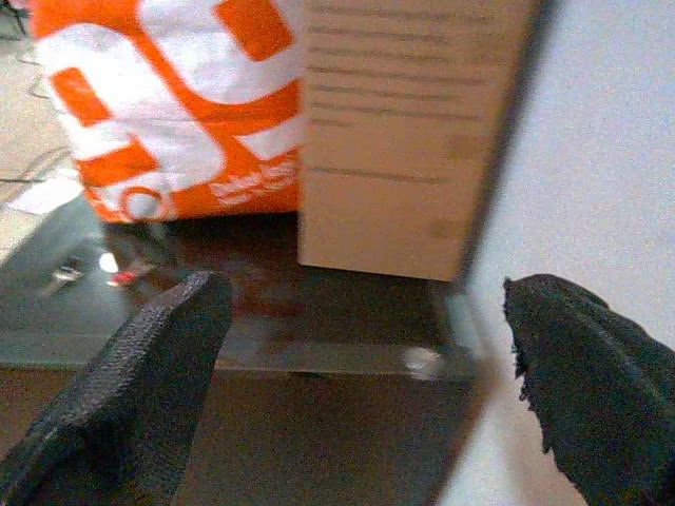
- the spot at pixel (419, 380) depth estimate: 14.1 inches
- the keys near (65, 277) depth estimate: 17.3 inches
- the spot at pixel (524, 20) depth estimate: 11.5 inches
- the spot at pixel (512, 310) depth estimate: 4.1 inches
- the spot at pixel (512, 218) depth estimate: 14.0 inches
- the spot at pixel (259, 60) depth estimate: 15.8 inches
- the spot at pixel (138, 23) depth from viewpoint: 15.0 inches
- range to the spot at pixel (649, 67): 8.3 inches
